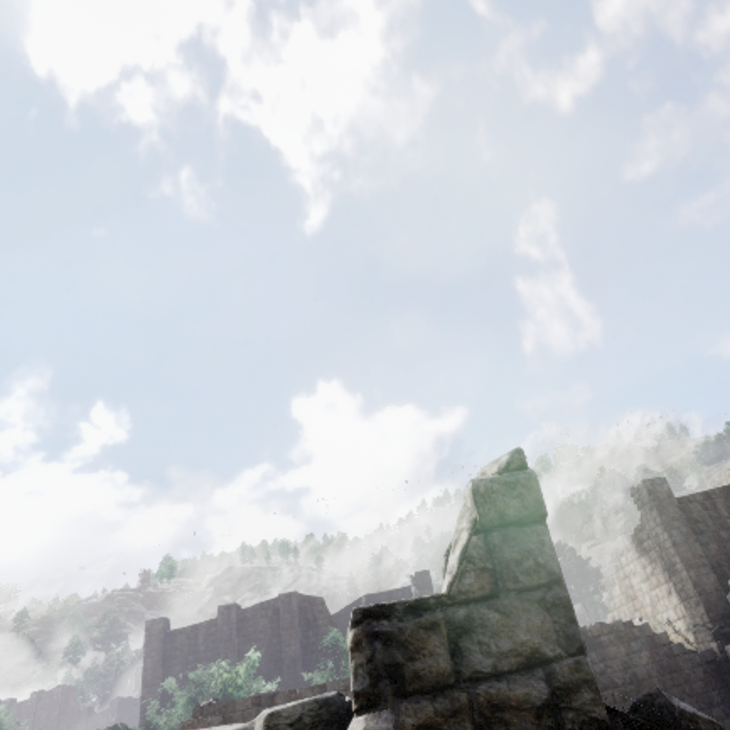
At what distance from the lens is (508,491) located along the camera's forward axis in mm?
3559

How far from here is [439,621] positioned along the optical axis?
123 inches

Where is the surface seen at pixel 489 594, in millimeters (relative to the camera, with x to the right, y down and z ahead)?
(752, 1320, 3224)

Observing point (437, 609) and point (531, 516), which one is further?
point (531, 516)

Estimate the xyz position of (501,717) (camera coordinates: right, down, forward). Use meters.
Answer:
(0.73, 1.78, 2.91)

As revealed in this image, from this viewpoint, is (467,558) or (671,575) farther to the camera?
(671,575)

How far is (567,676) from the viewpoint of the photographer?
3015mm

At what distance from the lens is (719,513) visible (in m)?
24.6

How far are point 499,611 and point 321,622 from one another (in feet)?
139

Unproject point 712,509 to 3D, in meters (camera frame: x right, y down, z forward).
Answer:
(16.61, 6.97, 24.71)

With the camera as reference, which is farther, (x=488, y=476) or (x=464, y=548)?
(x=488, y=476)

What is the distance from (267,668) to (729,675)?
1179 inches

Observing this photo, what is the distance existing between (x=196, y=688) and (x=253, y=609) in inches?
417

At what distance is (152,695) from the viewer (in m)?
40.7

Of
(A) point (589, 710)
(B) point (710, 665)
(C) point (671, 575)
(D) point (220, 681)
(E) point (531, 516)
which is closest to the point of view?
(A) point (589, 710)

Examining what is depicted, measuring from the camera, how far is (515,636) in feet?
10.2

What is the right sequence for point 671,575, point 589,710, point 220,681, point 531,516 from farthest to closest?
point 220,681
point 671,575
point 531,516
point 589,710

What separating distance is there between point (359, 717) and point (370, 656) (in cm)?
25

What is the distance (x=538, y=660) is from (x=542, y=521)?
0.75 meters

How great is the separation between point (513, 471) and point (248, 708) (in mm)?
20196

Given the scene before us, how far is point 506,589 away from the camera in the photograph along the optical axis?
324 centimetres

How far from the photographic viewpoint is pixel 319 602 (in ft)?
139

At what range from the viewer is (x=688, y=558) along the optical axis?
907 inches
